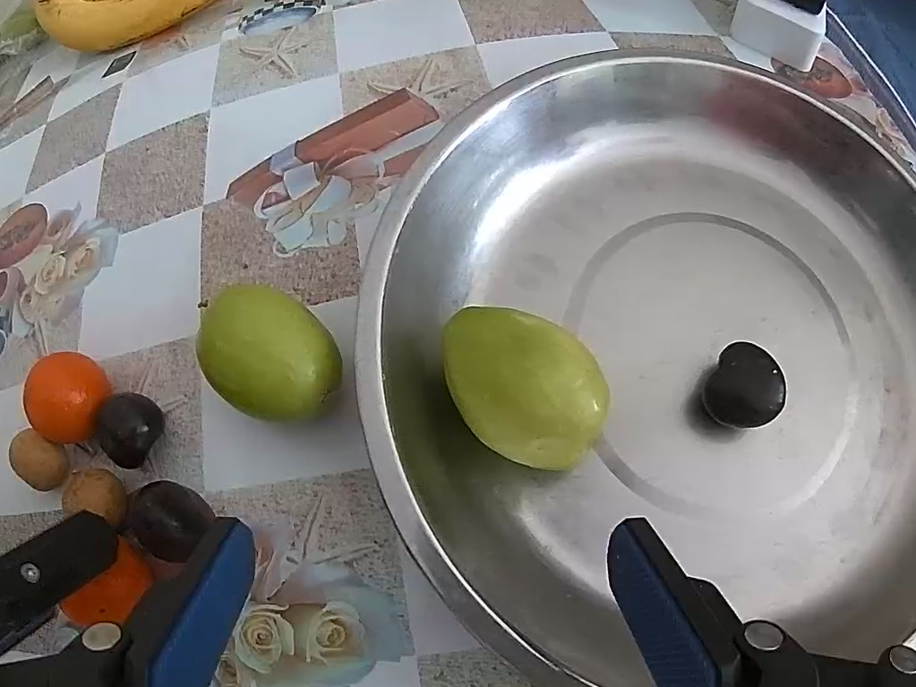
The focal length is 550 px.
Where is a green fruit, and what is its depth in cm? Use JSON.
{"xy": [269, 352], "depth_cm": 15.1}
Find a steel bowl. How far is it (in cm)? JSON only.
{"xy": [877, 553], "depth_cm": 13.2}
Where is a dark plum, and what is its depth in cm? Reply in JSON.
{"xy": [744, 385], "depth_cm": 14.3}
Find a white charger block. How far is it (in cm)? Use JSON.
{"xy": [783, 12], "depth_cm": 18.2}
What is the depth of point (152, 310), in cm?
20.3
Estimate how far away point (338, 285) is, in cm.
19.3
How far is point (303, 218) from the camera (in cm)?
20.4
